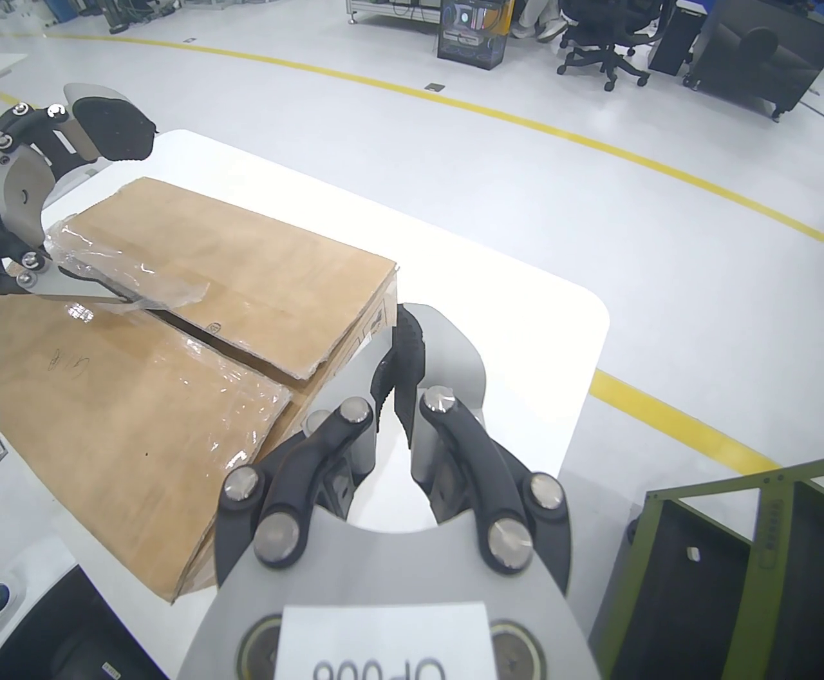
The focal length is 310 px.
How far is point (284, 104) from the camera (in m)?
1.997
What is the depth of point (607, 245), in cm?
129.8
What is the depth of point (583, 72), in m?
2.187
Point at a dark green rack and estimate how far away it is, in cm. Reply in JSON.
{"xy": [642, 636], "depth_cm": 58.7}
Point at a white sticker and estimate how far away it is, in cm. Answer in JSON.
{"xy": [430, 641], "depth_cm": 4.6}
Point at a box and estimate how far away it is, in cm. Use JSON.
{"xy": [132, 414], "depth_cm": 18.6}
